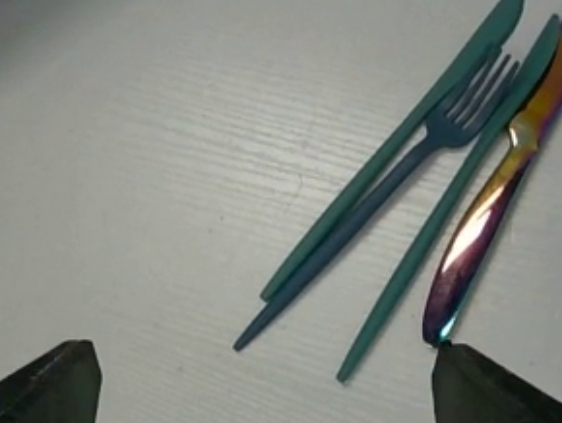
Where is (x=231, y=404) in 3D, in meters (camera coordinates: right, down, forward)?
(-0.022, 0.087, 0.339)

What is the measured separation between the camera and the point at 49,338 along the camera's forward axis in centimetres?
37.6

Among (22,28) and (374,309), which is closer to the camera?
(374,309)

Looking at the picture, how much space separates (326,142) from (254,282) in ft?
0.242

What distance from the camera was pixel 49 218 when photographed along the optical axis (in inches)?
15.62

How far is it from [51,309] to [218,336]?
0.092 metres

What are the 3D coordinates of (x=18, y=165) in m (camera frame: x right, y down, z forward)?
(-0.143, -0.024, 0.412)

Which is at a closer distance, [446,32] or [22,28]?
[446,32]

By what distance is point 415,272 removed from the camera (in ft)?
1.096

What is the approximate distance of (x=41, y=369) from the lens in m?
0.122

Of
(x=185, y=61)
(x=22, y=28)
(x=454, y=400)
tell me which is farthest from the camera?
(x=22, y=28)

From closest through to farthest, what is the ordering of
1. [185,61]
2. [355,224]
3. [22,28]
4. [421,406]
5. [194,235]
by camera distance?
[421,406]
[355,224]
[194,235]
[185,61]
[22,28]

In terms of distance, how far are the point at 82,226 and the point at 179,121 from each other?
0.073 meters

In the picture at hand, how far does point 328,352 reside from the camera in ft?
1.096

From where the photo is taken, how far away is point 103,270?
0.378 metres

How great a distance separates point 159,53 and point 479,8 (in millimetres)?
163

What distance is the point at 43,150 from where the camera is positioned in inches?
16.14

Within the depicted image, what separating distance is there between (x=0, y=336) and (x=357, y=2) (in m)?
0.245

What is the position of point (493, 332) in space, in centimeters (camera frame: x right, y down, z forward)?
(8.8, 5.0, 31.6)

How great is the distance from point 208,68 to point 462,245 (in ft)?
0.521

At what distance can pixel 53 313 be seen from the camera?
380 mm

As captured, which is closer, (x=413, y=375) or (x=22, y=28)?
(x=413, y=375)

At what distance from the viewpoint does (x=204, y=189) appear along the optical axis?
0.375 m
